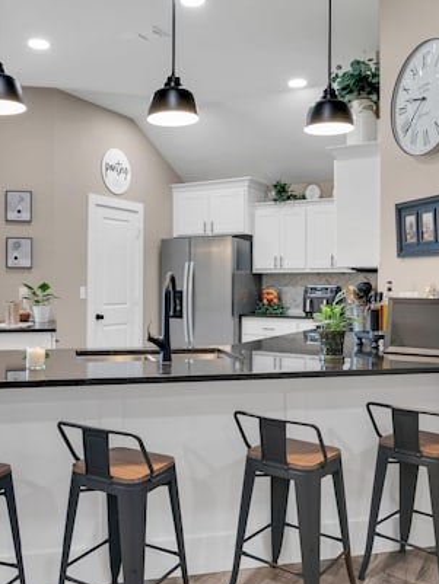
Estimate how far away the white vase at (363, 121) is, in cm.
364.5
